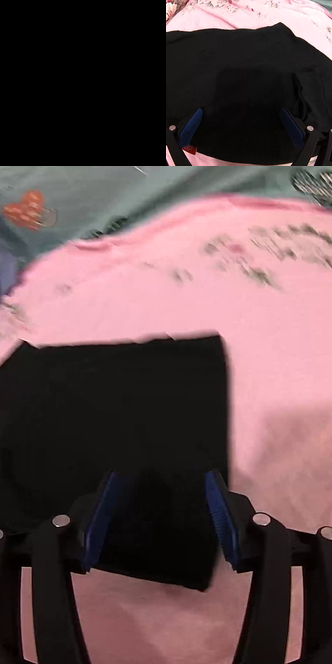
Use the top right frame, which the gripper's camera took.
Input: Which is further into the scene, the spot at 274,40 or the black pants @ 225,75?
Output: The spot at 274,40.
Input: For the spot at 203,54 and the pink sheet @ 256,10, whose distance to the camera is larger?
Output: The pink sheet @ 256,10.
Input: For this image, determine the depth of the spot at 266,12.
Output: About 215 millimetres.
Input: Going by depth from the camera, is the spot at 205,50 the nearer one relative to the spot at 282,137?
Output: No.
